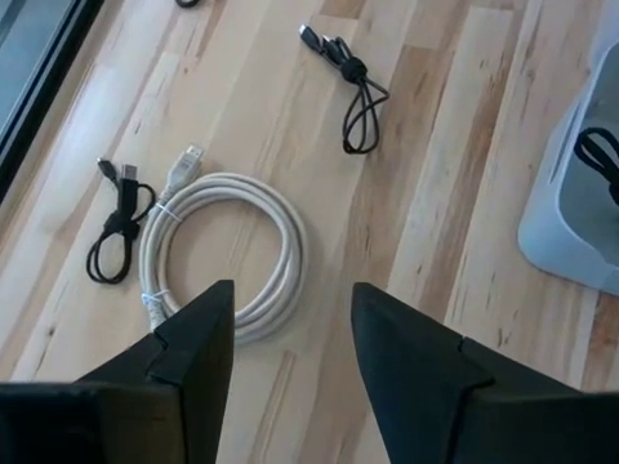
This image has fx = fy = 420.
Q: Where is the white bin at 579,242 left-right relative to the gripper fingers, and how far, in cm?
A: right 16.4
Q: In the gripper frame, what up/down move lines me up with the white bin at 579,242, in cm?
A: down 2.5
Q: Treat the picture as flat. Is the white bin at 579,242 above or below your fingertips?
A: above
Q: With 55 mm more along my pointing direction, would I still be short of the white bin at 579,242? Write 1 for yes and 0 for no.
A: 1
